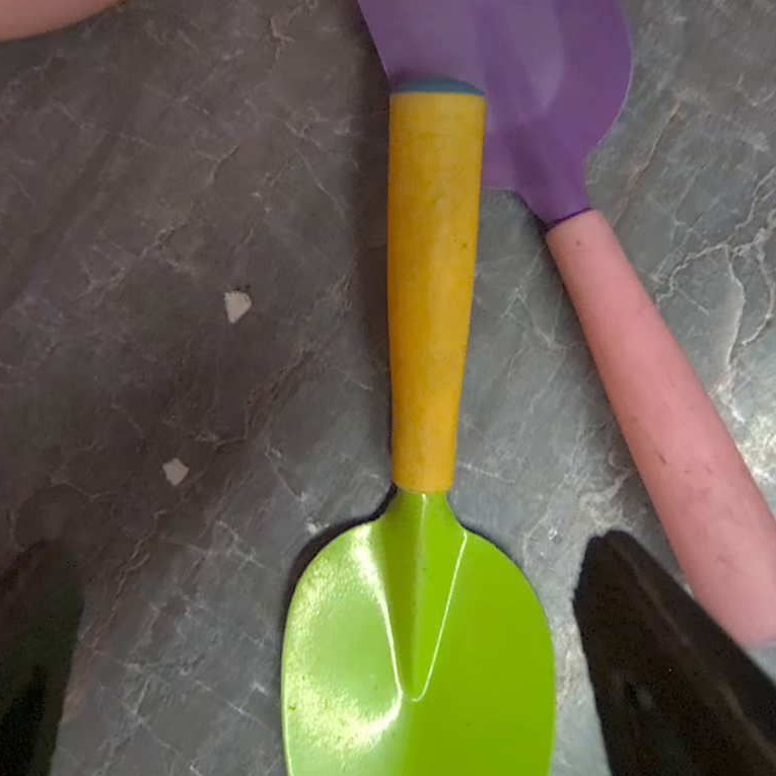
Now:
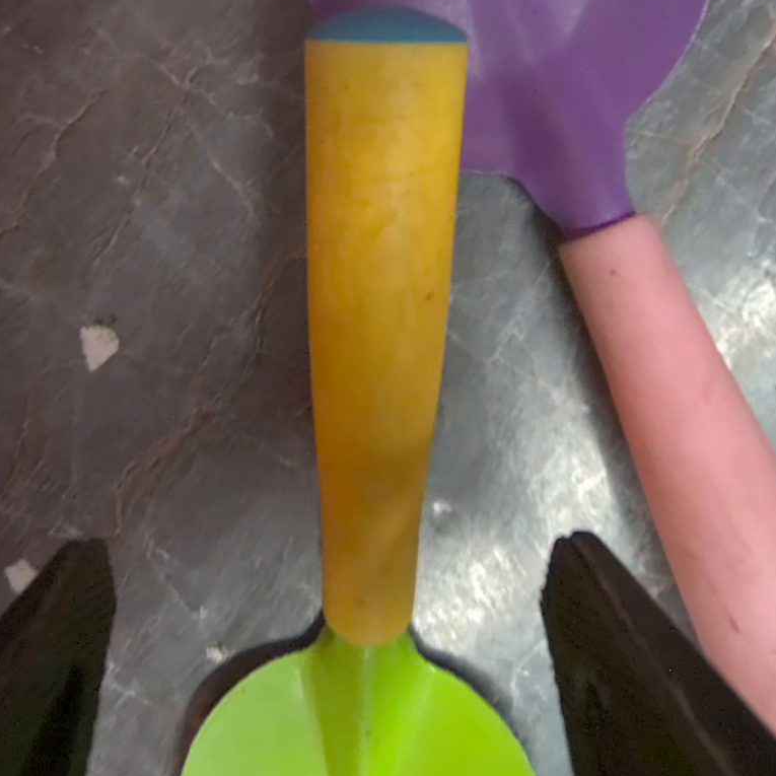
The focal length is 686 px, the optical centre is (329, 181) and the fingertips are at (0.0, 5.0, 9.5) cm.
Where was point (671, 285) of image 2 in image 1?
[615, 250]
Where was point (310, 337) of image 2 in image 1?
[388, 277]
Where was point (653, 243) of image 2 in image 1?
[604, 226]
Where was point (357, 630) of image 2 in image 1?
[417, 481]
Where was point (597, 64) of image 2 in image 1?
[566, 121]
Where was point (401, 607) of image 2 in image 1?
[446, 465]
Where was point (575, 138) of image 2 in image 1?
[553, 165]
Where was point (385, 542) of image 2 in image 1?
[437, 414]
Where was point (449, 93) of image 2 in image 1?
[477, 122]
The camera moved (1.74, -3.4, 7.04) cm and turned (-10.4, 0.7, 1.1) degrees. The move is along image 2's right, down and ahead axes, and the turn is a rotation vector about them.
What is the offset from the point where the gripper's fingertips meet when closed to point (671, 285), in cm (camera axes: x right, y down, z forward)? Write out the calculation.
Match in image 1: (615, 250)
Lens distortion: small
Without the rotation = (615, 250) rotated by (10.4, -0.7, -1.1) degrees = (605, 120)
Disparity in y = 120 - 285 = -165 px
Pixels from centre = 120 - 181 = -61 px
Depth = (focal length · move down - pixels from centre · move ahead) / disparity = (686 · (-3.4) - (-61) · 7.04) / (-165) = (-2332.4 - (-429.44)) / (-165) = -1902.96 / (-165) = 11.5 cm
Right of the camera = (x - centre x) · depth / focal length = (671 - 329) · 11.5 / 686 = 5.7 cm
Down from the camera = (y - centre y) · depth / focal length = (285 - 181) · 11.5 / 686 = 1.7 cm
Offset = (right, down, depth) - fingertips = (5.7, 1.7, 11.5) - (0.0, 5.0, 9.5) = (5.7, -3.3, 2.0) cm
Between the fingers? no
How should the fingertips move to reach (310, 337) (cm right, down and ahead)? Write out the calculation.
Match in image 1: (388, 277)
Lens distortion: small
Without the rotation = (388, 277) rotated by (10.4, -0.7, -1.1) degrees = (380, 151)
Disparity in y = 151 - 337 = -186 px
Pixels from centre = 151 - 181 = -30 px
Depth = (focal length · move down - pixels from centre · move ahead) / disparity = (686 · (-3.4) - (-30) · 7.04) / (-186) = (-2332.4 - (-211.2)) / (-186) = -2121.2 / (-186) = 11.4 cm
Right of the camera ≈ -0.3 cm
Down from the camera ≈ 2.4 cm
Offset = (right, down, depth) - fingertips = (-0.3, 2.4, 11.4) - (0.0, 5.0, 9.5) = (-0.3, -2.6, 1.9) cm
Between the fingers? no
